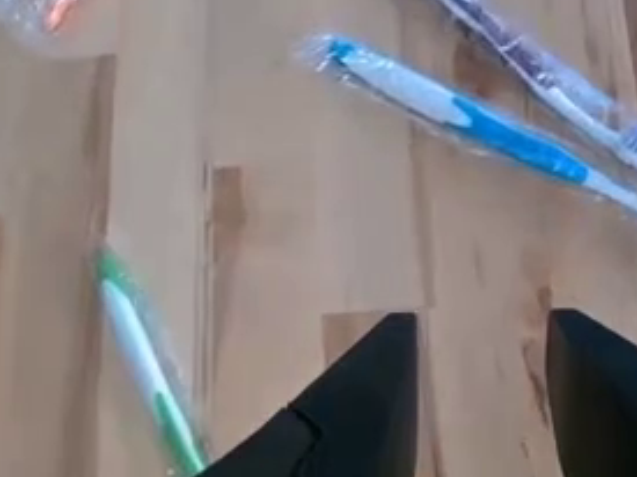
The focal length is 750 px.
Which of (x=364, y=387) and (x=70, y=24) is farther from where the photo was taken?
(x=70, y=24)

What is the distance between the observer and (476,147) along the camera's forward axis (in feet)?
0.975

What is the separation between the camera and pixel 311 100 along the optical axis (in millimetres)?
316

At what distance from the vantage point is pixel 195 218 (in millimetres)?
313

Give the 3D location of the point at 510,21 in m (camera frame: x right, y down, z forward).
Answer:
(0.081, -0.092, 0.307)

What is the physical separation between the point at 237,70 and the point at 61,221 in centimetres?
9.5

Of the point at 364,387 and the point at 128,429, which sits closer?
the point at 364,387

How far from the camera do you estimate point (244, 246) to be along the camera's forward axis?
1.004 ft

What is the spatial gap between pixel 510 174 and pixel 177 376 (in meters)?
0.151

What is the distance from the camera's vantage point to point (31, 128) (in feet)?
1.106

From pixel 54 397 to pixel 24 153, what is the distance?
103 millimetres

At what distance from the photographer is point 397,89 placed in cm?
30.5

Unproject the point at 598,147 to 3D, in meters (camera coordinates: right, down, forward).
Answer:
(0.112, -0.036, 0.286)

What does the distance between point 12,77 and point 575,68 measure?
24.3 cm

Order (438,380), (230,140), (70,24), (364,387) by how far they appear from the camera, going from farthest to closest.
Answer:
(70,24), (230,140), (438,380), (364,387)

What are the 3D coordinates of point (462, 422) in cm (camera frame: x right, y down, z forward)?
(5.3, 6.8, 27.4)

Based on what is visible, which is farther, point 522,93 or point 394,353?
point 522,93

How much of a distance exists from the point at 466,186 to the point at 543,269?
4.5 cm

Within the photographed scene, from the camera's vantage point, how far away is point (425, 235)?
0.293 m

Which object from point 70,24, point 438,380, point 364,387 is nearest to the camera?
point 364,387

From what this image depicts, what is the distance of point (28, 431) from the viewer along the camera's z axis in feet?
1.001

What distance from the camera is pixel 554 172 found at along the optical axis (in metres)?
0.284

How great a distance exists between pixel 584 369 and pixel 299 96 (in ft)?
0.815
